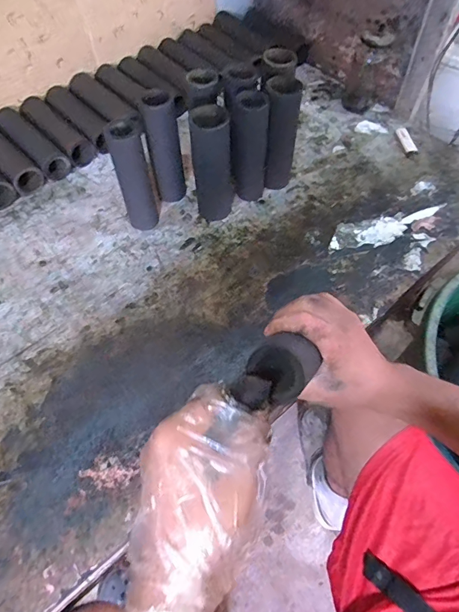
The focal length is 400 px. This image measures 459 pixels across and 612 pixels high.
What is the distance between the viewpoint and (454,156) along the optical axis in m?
0.762

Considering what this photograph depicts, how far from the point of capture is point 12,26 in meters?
0.684

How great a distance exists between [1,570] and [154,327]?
0.317 m

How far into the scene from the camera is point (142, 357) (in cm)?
55.1

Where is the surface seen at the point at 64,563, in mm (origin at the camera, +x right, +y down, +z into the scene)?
(-172, 267, 419)

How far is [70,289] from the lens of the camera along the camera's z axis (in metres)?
0.614

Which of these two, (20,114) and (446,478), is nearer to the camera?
(446,478)

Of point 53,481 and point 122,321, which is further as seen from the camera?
point 122,321

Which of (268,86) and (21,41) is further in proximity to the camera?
(21,41)

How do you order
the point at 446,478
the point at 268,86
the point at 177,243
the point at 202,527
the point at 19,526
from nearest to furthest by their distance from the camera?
the point at 202,527 → the point at 19,526 → the point at 446,478 → the point at 268,86 → the point at 177,243

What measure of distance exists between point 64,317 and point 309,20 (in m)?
0.784

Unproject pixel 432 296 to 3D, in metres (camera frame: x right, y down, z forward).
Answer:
(0.318, -0.014, 0.625)

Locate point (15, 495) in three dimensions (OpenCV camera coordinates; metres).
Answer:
(-0.241, 0.214, 0.456)

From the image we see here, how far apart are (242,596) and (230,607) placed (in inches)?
1.27

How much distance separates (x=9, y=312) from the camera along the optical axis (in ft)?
1.933

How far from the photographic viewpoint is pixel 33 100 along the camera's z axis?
30.73 inches

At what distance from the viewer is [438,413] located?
36.1cm

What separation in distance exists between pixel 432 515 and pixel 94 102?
2.862 feet

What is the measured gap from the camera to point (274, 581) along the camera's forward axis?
2.791ft

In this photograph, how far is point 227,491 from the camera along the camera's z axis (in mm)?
239

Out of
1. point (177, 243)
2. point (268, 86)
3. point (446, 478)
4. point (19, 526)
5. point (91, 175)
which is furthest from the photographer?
point (91, 175)

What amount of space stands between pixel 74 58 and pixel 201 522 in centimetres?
86.2

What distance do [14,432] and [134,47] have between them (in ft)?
2.561
